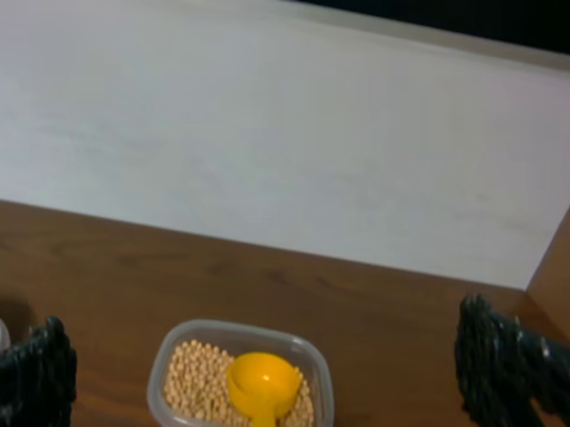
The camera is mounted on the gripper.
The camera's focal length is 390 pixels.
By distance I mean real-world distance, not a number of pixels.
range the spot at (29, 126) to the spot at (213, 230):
33.2 centimeters
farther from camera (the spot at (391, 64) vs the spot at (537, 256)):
the spot at (537, 256)
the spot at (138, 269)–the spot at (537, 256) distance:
68.3 centimeters
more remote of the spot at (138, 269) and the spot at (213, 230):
the spot at (213, 230)
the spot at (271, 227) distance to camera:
66.4 centimeters
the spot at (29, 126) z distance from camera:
56.0 centimeters
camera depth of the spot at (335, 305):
57.8 centimeters
